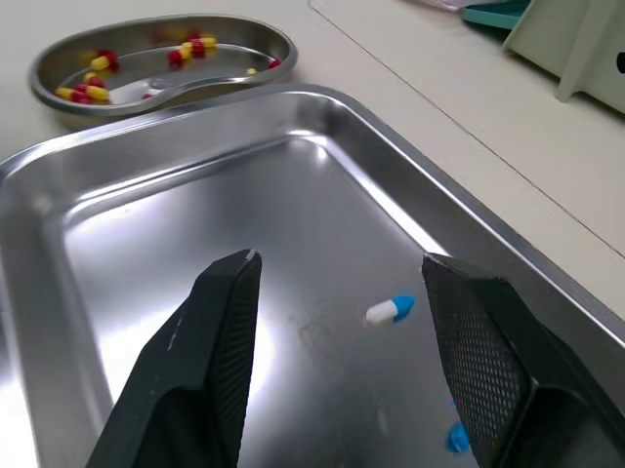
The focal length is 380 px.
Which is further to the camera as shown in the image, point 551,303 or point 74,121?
point 74,121

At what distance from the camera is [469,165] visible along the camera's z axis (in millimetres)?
264

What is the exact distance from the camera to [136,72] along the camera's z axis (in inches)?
11.58

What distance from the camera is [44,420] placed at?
0.119 meters

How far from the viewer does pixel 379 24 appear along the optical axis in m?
0.419

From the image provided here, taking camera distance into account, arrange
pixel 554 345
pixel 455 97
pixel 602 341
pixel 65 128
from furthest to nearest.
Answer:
pixel 455 97
pixel 65 128
pixel 602 341
pixel 554 345

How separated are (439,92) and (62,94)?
291 mm

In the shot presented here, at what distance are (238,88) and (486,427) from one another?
24.5 cm

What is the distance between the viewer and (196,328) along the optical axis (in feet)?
0.215

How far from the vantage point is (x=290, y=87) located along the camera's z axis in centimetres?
25.2

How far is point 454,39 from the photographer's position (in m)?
0.412

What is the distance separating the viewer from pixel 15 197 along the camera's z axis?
180 millimetres

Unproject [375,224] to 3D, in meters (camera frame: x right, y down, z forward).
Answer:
(0.035, -0.006, 0.217)

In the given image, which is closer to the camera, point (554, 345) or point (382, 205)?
point (554, 345)

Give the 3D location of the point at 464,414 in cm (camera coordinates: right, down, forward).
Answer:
(3.1, 3.7, 7.8)

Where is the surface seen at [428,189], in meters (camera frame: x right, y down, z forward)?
(0.065, -0.026, 0.215)

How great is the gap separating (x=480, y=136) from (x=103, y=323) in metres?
0.280

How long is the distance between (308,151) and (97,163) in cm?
12.5

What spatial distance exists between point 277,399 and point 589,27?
36.4 cm

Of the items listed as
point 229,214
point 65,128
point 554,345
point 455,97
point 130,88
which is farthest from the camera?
point 455,97

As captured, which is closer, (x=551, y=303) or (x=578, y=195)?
(x=551, y=303)

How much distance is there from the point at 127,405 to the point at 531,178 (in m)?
0.280

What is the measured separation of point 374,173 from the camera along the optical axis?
239mm
